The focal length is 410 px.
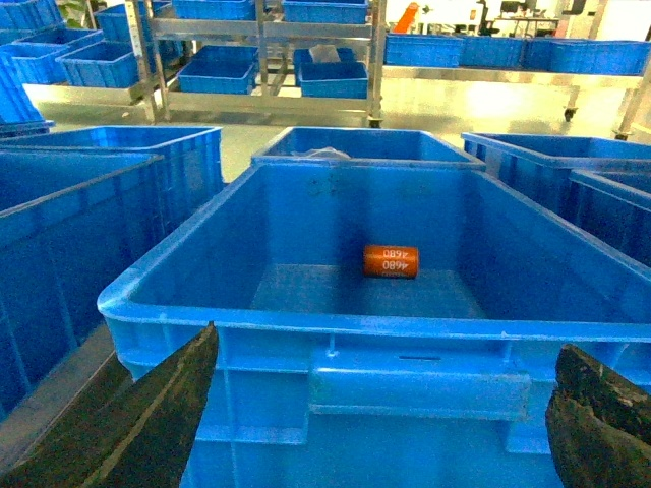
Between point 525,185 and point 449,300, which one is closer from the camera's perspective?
point 449,300

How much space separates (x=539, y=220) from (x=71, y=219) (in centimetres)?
45.5

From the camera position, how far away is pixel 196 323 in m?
0.186

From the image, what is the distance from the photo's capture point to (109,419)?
0.071 m

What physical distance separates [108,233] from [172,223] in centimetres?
26.9

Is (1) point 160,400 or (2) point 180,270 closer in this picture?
(1) point 160,400

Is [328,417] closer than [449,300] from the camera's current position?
Yes

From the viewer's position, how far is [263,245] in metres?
0.588

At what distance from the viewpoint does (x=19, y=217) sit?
0.335 meters

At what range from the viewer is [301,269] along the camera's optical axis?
24.04 inches

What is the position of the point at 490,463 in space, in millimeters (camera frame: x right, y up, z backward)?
(87, -117, -224)

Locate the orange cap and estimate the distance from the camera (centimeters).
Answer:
[390,260], 57.7 centimeters

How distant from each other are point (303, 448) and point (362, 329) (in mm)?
89

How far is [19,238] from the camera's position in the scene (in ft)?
1.101

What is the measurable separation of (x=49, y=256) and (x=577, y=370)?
424 mm

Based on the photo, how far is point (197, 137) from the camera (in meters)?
0.852

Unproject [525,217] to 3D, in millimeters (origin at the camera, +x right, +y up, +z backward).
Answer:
(194, 36, -410)

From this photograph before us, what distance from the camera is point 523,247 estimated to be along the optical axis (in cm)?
41.2
